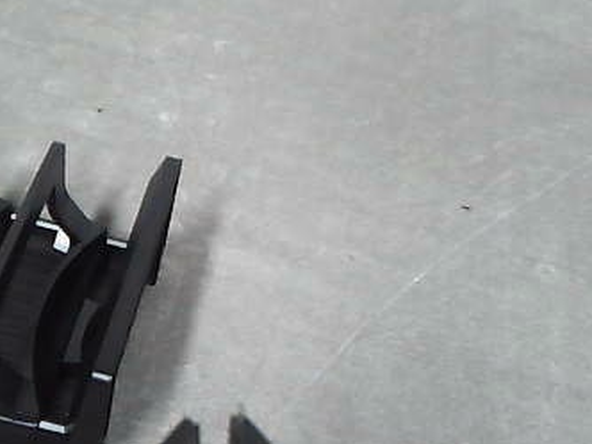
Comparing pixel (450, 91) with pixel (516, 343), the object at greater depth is pixel (450, 91).
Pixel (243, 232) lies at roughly 17.3 inches from the camera.
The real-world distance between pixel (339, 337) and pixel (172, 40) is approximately 9.7 inches.
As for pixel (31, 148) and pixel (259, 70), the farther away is pixel (259, 70).
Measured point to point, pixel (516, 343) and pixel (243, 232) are 6.1 inches apart.
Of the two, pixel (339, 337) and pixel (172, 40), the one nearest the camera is pixel (339, 337).
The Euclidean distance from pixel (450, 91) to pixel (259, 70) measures 5.4 inches.
